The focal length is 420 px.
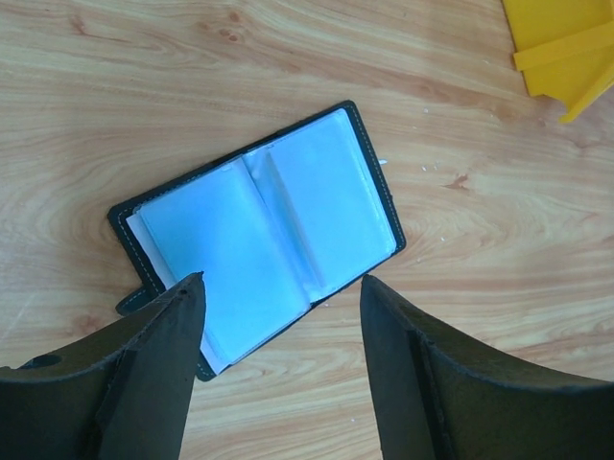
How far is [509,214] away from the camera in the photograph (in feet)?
1.125

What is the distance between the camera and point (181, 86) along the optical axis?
0.688 ft

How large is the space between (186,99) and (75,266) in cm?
10.0

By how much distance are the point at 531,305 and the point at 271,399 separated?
24.9cm

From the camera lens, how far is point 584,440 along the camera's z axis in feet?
0.145

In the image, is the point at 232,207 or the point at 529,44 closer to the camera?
the point at 232,207

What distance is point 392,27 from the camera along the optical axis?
0.901ft

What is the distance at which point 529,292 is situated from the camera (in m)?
0.362

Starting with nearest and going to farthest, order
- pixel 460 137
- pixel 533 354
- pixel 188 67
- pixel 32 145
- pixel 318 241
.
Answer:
pixel 32 145
pixel 188 67
pixel 318 241
pixel 460 137
pixel 533 354

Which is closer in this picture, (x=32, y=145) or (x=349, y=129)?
(x=32, y=145)

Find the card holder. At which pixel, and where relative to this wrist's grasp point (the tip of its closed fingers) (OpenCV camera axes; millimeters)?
[265,225], offset (-14, -21, 78)

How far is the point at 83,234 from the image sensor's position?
19.0 cm

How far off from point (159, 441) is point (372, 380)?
0.208ft

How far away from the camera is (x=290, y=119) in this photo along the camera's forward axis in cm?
24.1

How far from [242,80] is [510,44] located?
232mm

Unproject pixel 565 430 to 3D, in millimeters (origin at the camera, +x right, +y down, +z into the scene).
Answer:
(29, 22, 47)

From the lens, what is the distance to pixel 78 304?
19.0 centimetres

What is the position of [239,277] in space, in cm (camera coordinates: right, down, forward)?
(-3.6, 2.5, 22.0)
